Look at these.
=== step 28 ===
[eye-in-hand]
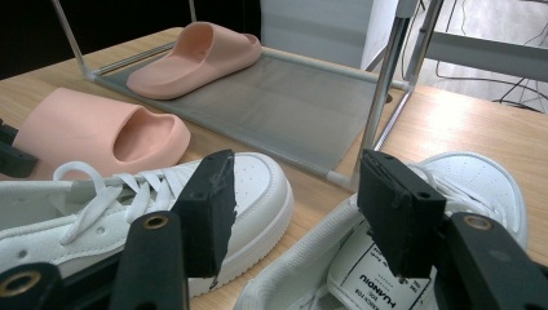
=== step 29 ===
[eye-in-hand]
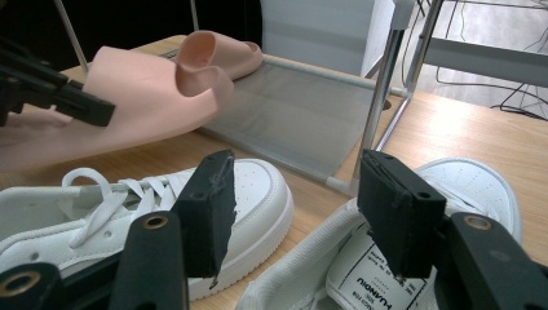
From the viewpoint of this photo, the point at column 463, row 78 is 202.7 centimeters away.
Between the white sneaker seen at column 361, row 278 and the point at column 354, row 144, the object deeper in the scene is the point at column 354, row 144.
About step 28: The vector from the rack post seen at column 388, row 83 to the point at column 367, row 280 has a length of 13.7 centimeters.
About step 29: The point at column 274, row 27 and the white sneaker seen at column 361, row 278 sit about 195.8 centimeters from each other.
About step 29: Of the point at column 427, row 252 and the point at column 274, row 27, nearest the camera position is the point at column 427, row 252.
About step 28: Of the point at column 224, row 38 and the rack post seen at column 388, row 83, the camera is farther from the point at column 224, row 38.
